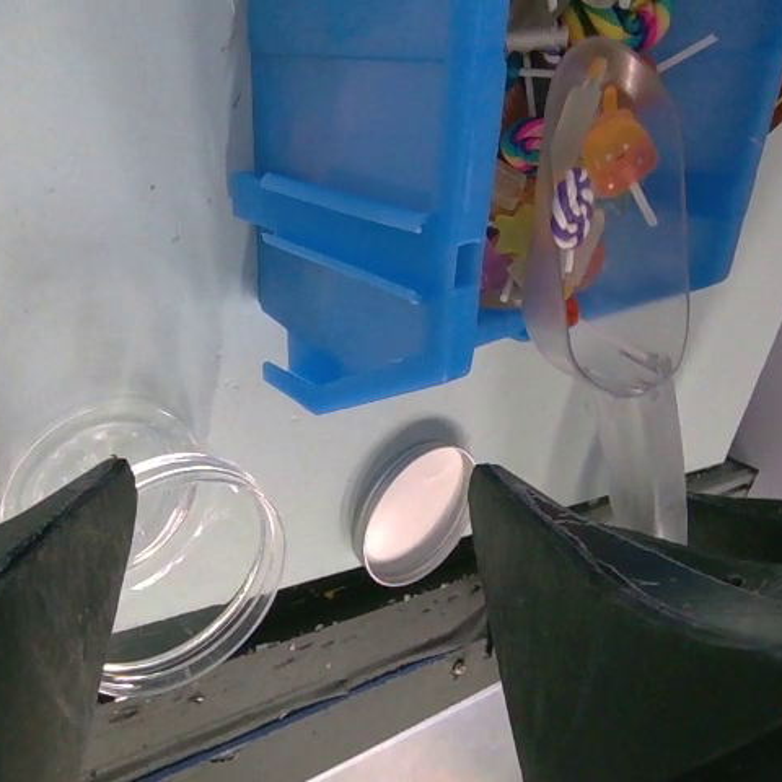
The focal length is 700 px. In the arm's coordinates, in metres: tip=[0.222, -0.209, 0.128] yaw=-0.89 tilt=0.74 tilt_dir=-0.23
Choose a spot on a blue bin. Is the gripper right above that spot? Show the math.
Blue bin: pixel (378, 72)
Going straight down, the gripper lands at: (89, 315)
Error right in the image ≈ 0.057 m
Error up in the image ≈ 0.076 m
Image right, in the arm's axes = (cos(yaw), sin(yaw)) = (cos(-0.89), sin(-0.89)) = (0.629, -0.777)
Image up, in the arm's axes = (-sin(yaw), cos(yaw)) = (0.777, 0.629)
Move = error right * image right + error up * image up = 0.057 * (0.629, -0.777) + 0.076 * (0.777, 0.629) = (0.095, 0.004) m
New position = tip + move = (0.222, -0.209) + (0.095, 0.004) = (0.317, -0.205) m
Distance to move = sqrt(0.095^2 + 0.004^2) = 0.095 m
Lined up (within 0.02 m)? 0.095 >= 0.02, so no
